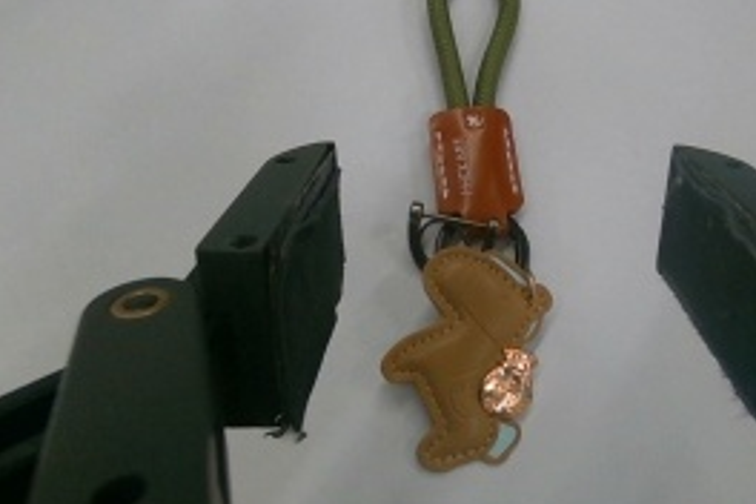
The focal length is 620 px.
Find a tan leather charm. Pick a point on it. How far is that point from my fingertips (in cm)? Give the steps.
Where the fingertips would meet: at (491, 173), depth ≈ 10.8 cm
Tan leather charm: at (462, 359), depth ≈ 16.2 cm
Ahead = object depth − fingertip depth = 16.2 − 10.8 = 5.4 cm
Right of the fingertips ≈ -0.5 cm
Down from the fingertips ≈ 4.6 cm
Total distance = √(ahead² + right² + down²) = √(5.4² + (-0.5)² + 4.6²) = 7.1 cm
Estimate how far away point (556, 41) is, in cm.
21.5
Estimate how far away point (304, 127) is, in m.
0.193
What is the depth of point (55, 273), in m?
0.170
